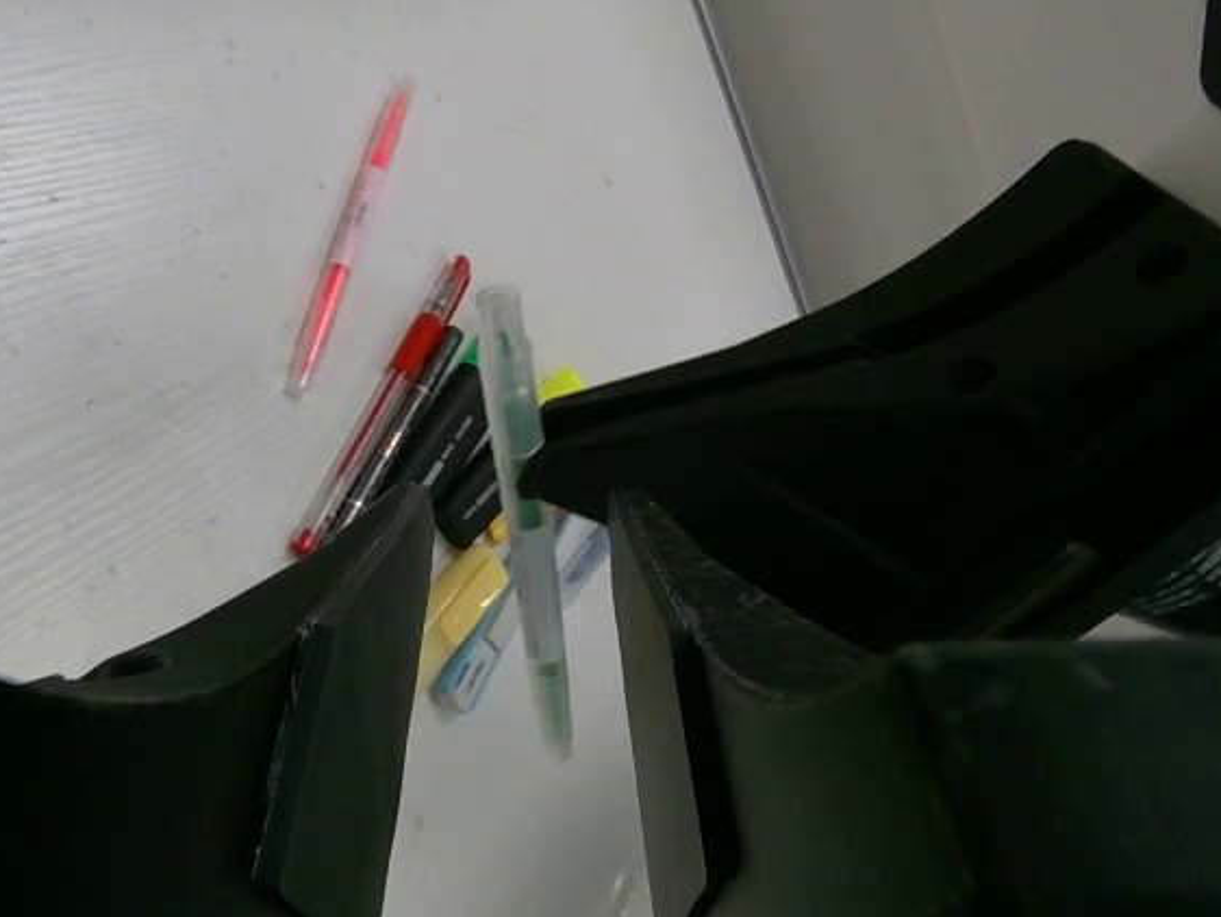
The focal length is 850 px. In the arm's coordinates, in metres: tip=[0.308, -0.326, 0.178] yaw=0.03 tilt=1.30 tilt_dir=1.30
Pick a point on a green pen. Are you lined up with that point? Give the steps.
Green pen: at (511, 420)
Spot straight below the gripper: (133, 568)
Gap right in the image ≈ 0.004 m
Gap up in the image ≈ 0.017 m
Image right, in the arm's axes = (cos(yaw), sin(yaw)) = (cos(0.03), sin(0.03)) = (1.000, 0.030)
Image up, in the arm's axes = (-sin(yaw), cos(yaw)) = (-0.030, 1.000)
Move = gap right * image right + gap up * image up = 0.004 * (1.000, 0.030) + 0.017 * (-0.030, 1.000) = (0.003, 0.017) m
Target = tip + move = (0.308, -0.326) + (0.003, 0.017) = (0.311, -0.309) m
Distance to move = sqrt(0.003^2 + 0.017^2) = 0.017 m
Lined up (within 0.02 m)? 0.017 < 0.02, so yes
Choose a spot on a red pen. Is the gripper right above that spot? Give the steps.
Red pen: at (411, 355)
Spot straight below the gripper: (133, 568)
Gap right in the image ≈ 0.095 m
Gap up in the image ≈ 0.091 m
Image right, in the arm's axes = (cos(yaw), sin(yaw)) = (cos(0.03), sin(0.03)) = (1.000, 0.030)
Image up, in the arm's axes = (-sin(yaw), cos(yaw)) = (-0.030, 1.000)
Move = gap right * image right + gap up * image up = 0.095 * (1.000, 0.030) + 0.091 * (-0.030, 1.000) = (0.092, 0.094) m
Target = tip + move = (0.308, -0.326) + (0.092, 0.094) = (0.400, -0.232) m
Distance to move = sqrt(0.092^2 + 0.094^2) = 0.132 m
Lined up (within 0.02 m)? 0.132 >= 0.02, so no
